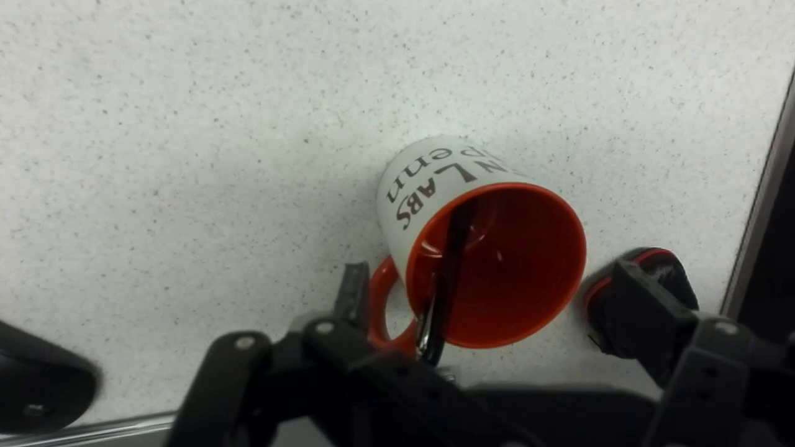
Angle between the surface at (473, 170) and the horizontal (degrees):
90°
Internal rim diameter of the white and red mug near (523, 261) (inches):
3.1 inches
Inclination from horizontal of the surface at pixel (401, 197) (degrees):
90°
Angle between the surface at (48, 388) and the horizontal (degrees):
21°
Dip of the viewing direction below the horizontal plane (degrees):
66°
